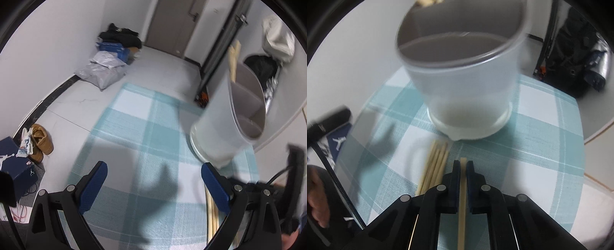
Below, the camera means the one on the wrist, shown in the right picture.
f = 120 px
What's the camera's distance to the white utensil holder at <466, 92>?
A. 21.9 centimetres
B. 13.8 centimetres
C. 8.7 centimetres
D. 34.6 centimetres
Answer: C. 8.7 centimetres
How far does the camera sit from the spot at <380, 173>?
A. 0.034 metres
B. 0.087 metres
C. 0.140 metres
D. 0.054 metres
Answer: C. 0.140 metres
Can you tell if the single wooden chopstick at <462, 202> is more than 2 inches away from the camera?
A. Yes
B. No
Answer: A. Yes
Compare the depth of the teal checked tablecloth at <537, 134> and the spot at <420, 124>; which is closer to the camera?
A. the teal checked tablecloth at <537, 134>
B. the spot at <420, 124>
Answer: A. the teal checked tablecloth at <537, 134>
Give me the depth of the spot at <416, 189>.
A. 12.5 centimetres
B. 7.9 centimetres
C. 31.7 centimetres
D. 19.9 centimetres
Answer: A. 12.5 centimetres
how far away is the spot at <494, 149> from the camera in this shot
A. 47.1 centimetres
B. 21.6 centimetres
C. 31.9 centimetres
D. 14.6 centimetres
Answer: D. 14.6 centimetres
